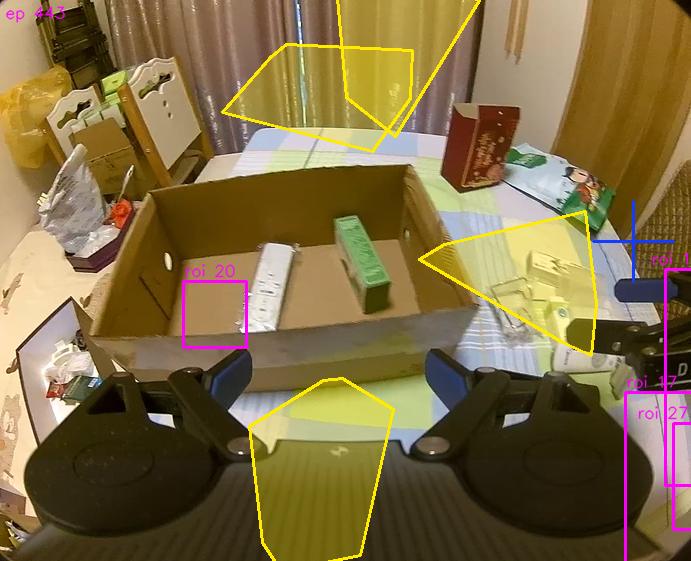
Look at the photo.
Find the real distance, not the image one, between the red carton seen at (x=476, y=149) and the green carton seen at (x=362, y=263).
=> ~30.0 centimetres
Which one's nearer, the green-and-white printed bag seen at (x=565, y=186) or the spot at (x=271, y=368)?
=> the spot at (x=271, y=368)
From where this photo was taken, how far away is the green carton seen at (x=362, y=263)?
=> ~36.5 centimetres
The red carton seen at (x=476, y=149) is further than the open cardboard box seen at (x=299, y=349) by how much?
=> ~22.0 centimetres
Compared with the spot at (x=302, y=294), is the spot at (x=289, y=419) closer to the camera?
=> yep
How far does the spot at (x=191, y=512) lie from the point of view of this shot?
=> ~3.9 centimetres
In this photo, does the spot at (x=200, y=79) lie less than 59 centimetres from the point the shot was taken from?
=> nope
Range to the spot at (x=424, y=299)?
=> ~36.6 centimetres
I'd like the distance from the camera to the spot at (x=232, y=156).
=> ~127.3 centimetres
